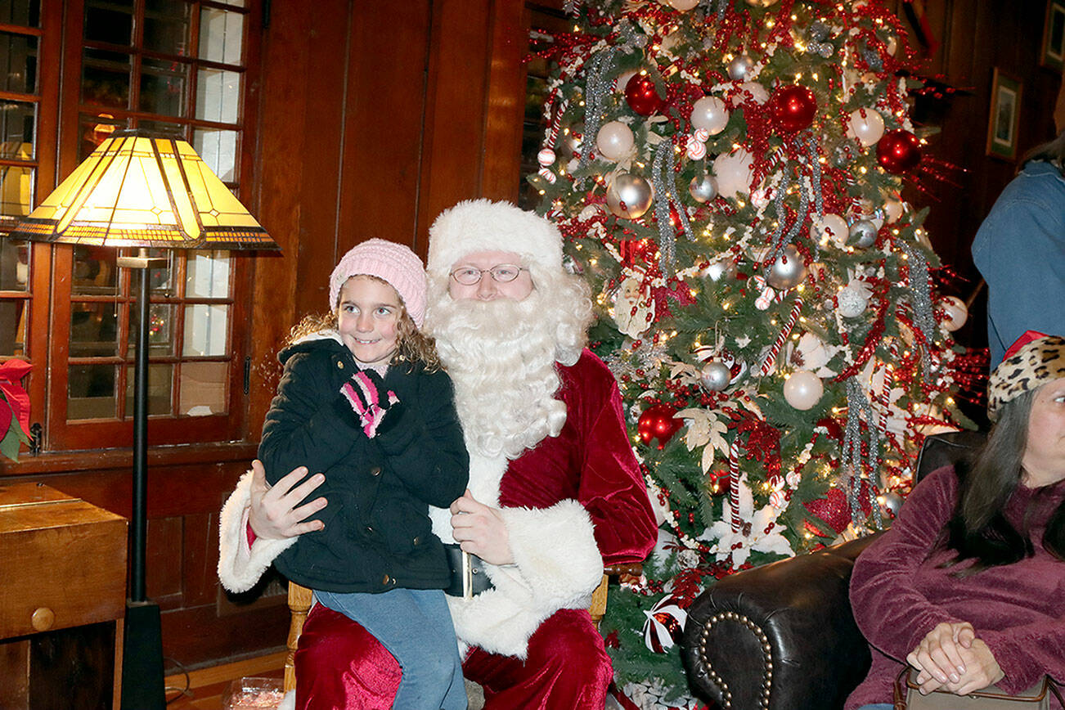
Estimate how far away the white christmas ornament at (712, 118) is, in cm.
336.5
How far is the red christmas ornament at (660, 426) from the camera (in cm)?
330.1
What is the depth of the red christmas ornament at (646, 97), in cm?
345.9
